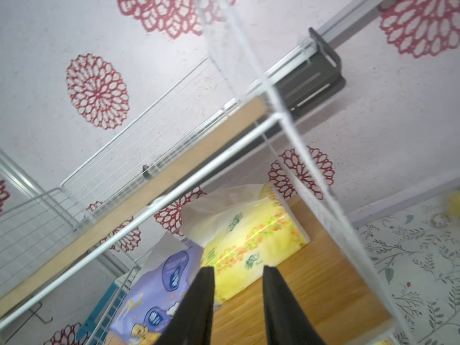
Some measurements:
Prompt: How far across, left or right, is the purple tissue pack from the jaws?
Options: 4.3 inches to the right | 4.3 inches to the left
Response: 4.3 inches to the left

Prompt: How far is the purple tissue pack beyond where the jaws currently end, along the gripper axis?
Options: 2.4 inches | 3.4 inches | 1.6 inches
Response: 3.4 inches

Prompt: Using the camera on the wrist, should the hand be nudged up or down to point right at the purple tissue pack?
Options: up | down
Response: down

